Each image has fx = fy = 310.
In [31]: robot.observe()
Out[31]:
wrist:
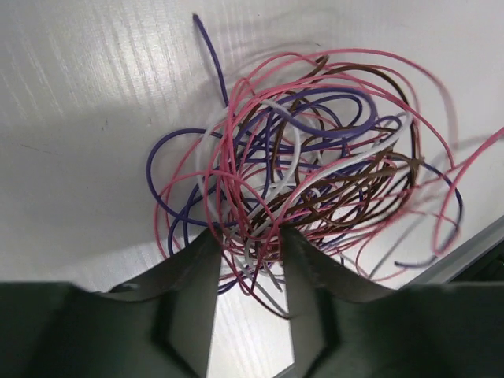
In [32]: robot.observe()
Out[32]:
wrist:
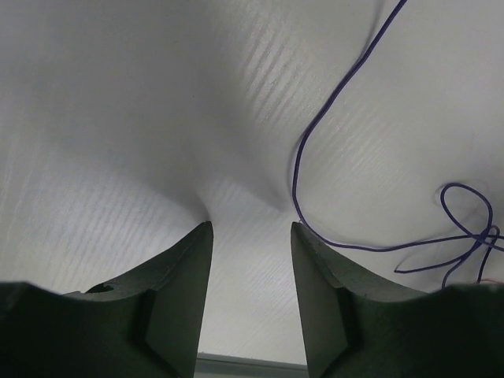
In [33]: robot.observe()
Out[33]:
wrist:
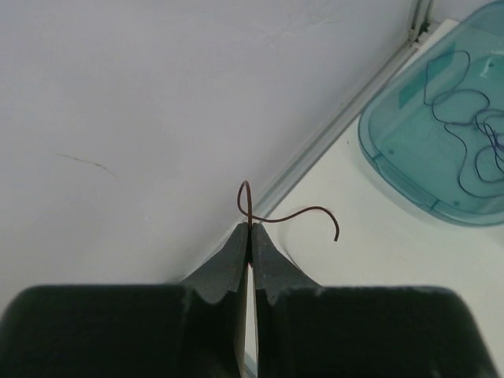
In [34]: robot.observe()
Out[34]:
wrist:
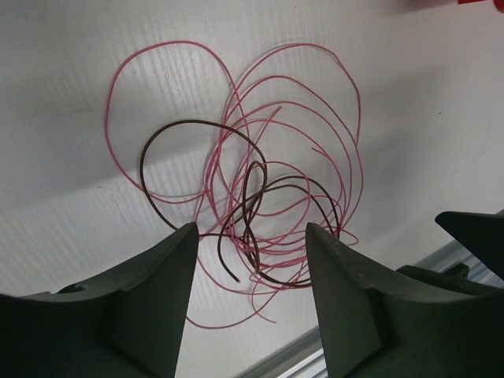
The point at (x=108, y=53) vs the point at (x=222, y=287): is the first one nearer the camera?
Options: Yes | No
Yes
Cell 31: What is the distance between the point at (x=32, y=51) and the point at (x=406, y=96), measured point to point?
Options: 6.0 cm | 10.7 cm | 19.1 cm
19.1 cm
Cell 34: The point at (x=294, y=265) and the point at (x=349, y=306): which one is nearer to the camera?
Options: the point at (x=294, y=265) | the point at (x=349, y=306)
the point at (x=349, y=306)
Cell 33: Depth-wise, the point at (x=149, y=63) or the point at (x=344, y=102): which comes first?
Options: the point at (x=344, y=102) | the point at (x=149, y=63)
the point at (x=149, y=63)
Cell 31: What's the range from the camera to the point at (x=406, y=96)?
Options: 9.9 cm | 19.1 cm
19.1 cm
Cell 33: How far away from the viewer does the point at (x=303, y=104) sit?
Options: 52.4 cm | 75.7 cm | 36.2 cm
52.4 cm
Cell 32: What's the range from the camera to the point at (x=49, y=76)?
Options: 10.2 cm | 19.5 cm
10.2 cm
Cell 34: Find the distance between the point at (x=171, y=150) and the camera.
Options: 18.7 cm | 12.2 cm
18.7 cm
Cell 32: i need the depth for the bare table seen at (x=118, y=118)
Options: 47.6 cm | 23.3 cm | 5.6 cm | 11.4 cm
11.4 cm
